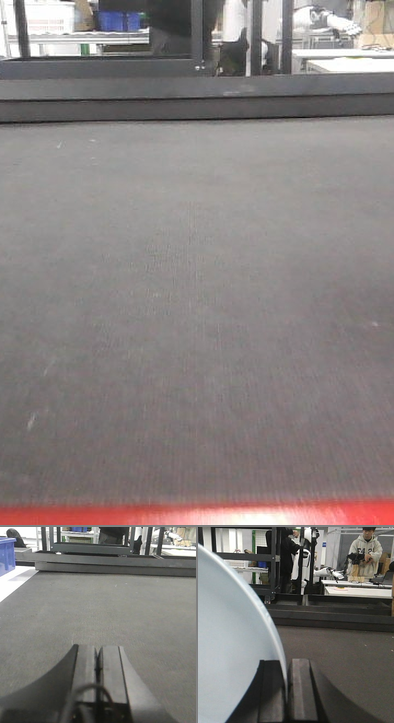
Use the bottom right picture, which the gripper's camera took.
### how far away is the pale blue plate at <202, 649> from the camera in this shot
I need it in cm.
Around 14.5 cm

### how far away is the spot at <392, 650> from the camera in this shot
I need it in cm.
Around 83.7 cm

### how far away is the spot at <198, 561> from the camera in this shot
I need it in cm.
Around 11.7 cm

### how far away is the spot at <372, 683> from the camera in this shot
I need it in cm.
Around 62.2 cm

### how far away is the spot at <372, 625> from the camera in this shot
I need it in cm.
Around 103.6 cm

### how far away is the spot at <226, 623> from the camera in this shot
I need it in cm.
Around 13.5 cm

